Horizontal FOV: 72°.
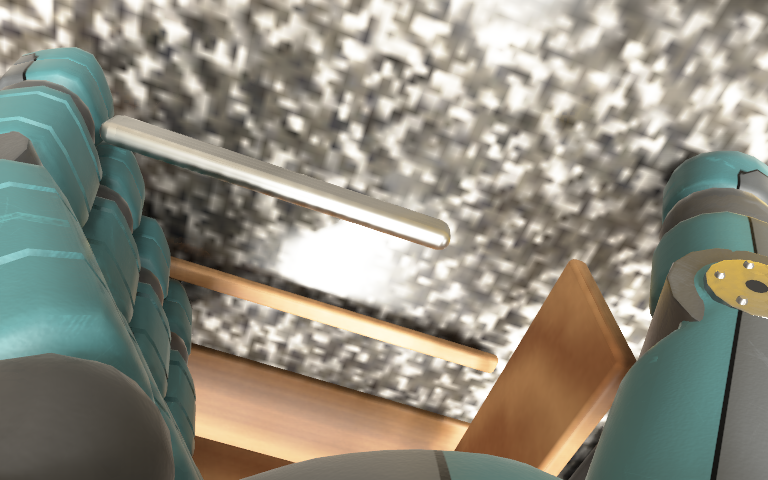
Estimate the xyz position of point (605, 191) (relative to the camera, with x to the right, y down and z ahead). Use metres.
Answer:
(0.076, -0.017, 0.180)

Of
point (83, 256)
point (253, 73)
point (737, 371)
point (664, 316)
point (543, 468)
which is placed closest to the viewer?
point (83, 256)

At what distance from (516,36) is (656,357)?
10.2cm

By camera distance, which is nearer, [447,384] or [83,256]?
[83,256]

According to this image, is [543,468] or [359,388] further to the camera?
[359,388]

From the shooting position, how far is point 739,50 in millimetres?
156

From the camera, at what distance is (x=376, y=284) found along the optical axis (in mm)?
204

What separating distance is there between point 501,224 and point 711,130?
0.236ft

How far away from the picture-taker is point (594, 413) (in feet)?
0.421

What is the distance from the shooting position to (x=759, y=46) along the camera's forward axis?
0.155 metres

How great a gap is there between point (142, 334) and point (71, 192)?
0.045 meters

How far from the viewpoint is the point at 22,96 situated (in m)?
0.110

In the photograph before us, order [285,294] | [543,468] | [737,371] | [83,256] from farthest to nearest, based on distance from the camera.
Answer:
1. [285,294]
2. [543,468]
3. [737,371]
4. [83,256]

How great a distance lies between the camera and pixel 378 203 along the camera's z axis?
0.441ft

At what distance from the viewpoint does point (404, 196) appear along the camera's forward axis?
0.185 m

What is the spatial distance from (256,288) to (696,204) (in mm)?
147

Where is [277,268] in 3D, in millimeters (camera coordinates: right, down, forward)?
(-41, 11, 203)

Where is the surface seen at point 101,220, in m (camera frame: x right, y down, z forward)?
(-0.068, -0.005, 0.126)

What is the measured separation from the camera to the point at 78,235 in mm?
75

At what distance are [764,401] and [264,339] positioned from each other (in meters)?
0.176

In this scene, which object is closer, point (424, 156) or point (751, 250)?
point (751, 250)

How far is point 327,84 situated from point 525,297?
10.8 centimetres

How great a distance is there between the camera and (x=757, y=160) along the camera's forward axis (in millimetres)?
157
